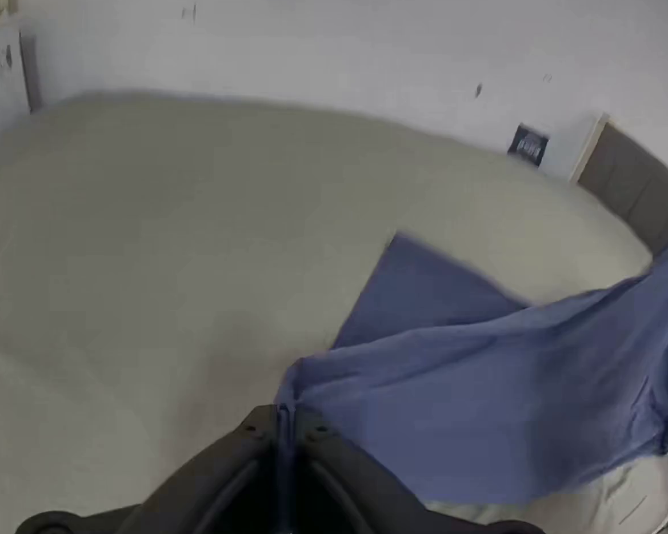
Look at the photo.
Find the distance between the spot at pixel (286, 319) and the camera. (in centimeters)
32.4 centimeters.

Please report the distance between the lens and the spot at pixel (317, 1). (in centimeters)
75.3 centimeters.

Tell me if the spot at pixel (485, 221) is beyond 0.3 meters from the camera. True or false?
True.

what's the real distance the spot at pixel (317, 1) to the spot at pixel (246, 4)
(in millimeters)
211 millimeters.

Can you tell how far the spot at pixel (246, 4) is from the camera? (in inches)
28.9 inches.

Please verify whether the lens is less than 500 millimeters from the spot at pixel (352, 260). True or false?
True.

